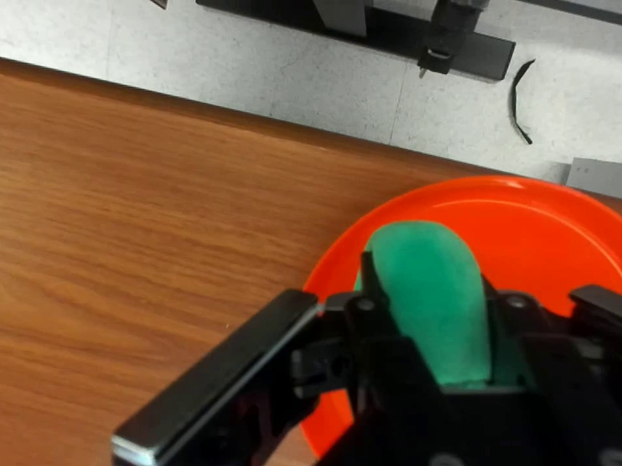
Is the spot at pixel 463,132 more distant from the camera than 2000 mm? No.
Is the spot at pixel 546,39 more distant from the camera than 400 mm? Yes.
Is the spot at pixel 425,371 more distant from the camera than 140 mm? No.
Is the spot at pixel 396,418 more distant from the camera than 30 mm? Yes.
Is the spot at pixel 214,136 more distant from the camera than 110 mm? Yes.
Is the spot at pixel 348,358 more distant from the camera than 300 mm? No.
